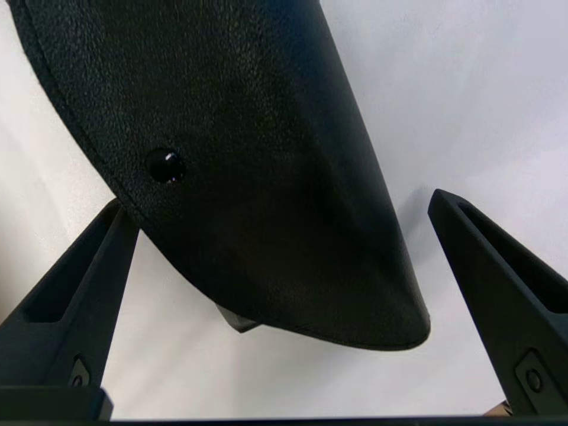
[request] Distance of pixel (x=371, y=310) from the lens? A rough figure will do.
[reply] Around 10 cm
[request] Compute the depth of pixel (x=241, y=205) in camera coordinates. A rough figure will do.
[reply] Around 9 cm
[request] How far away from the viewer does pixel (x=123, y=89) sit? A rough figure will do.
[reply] Around 8 cm
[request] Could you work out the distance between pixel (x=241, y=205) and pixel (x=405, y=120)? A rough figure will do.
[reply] Around 7 cm
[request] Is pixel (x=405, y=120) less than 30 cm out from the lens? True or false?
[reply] True
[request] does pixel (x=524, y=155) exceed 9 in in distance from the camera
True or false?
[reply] False
